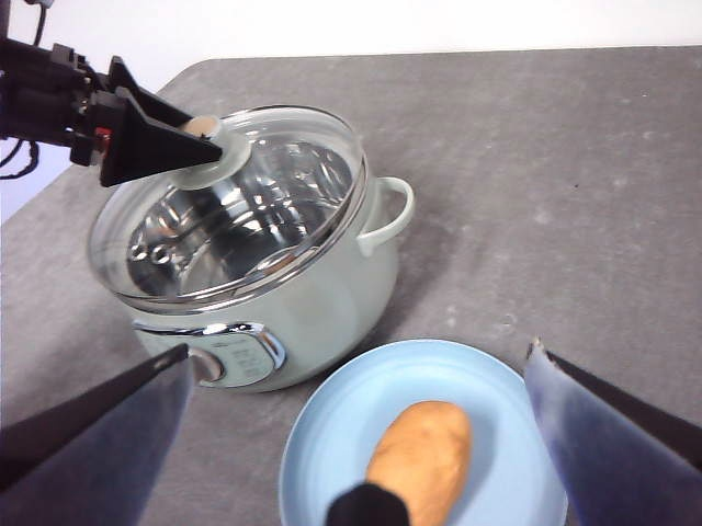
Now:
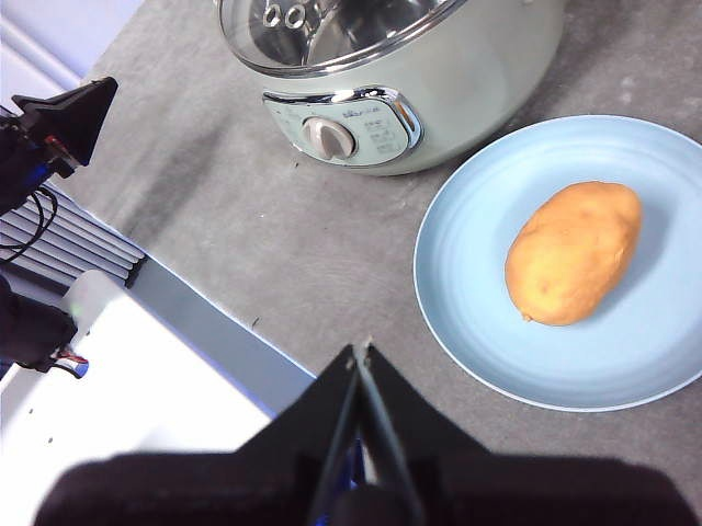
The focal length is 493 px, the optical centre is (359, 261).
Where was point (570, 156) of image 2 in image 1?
[413, 372]
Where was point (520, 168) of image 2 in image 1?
[373, 383]
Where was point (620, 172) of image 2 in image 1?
[453, 387]
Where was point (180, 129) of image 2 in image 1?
[38, 342]
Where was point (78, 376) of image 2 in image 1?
out of view
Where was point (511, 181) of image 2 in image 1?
[367, 396]
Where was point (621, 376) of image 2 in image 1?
out of view
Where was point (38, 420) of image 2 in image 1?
out of view
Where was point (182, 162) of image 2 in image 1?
[35, 378]
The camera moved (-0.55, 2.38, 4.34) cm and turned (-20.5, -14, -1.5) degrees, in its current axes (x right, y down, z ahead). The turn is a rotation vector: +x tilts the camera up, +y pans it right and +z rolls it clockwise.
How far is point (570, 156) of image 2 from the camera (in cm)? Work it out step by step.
Same point in image 1: (413, 372)
Lens distortion: small
With the camera's turn undone = (413, 372) rotated by (20.5, 14, 1.5) degrees = (539, 197)
Disparity in y = 197 - 156 = 41 px
Pixels from centre = 197 - 261 = -64 px
Depth = (focal length * move down - pixels from centre * move ahead) / disparity = (493 * 2.38 - (-64) * 4.34) / 41 = (1173.34 - (-277.76)) / 41 = 1451.1 / 41 = 35.4 cm
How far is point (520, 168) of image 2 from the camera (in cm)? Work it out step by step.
Same point in image 1: (373, 383)
Lens distortion: small
With the camera's turn undone = (373, 383) rotated by (20.5, 14, 1.5) degrees = (495, 206)
Disparity in y = 206 - 168 = 38 px
Pixels from centre = 206 - 261 = -55 px
Depth = (focal length * move down - pixels from centre * move ahead) / disparity = (493 * 2.38 - (-55) * 4.34) / 38 = (1173.34 - (-238.7)) / 38 = 1412.04 / 38 = 37.2 cm
